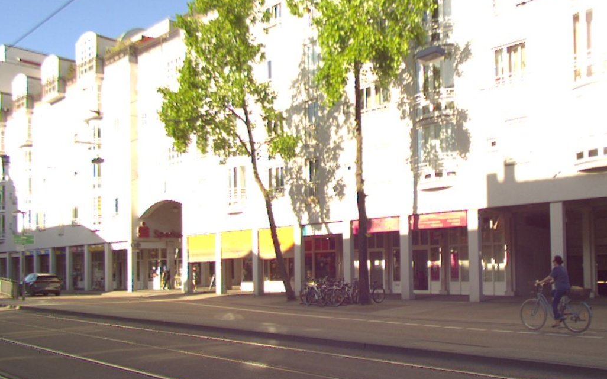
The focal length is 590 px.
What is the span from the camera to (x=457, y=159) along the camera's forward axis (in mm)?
22598

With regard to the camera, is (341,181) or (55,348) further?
(341,181)

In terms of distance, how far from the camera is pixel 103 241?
4391 cm

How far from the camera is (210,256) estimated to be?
1354 inches

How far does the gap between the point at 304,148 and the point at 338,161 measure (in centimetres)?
244

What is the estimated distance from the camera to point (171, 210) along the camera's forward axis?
43613 millimetres

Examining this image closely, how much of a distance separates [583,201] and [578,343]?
1280 centimetres

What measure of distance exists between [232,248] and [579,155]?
19.3 m

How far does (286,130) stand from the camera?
98.9ft

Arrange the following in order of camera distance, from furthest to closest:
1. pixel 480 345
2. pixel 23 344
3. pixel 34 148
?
pixel 34 148 > pixel 23 344 > pixel 480 345

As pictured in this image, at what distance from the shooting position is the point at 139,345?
12.5 meters

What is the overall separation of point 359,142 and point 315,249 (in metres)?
11.7

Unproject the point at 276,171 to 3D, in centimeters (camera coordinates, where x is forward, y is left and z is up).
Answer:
(3089, 134, 87)

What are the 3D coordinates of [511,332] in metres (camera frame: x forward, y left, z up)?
(12.10, -4.46, -2.97)

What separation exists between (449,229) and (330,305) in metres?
7.32

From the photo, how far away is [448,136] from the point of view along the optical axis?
23.1 metres

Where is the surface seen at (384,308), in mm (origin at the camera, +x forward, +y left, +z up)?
(20604, -2911, -4129)

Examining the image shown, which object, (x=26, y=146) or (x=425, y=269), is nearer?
(x=425, y=269)

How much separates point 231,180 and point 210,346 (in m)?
21.4

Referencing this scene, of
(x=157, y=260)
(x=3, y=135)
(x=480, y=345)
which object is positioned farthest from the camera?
(x=3, y=135)

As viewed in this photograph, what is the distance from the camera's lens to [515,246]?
23.8 metres

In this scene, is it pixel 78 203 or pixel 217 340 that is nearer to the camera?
pixel 217 340

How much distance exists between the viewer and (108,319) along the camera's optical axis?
1877 cm
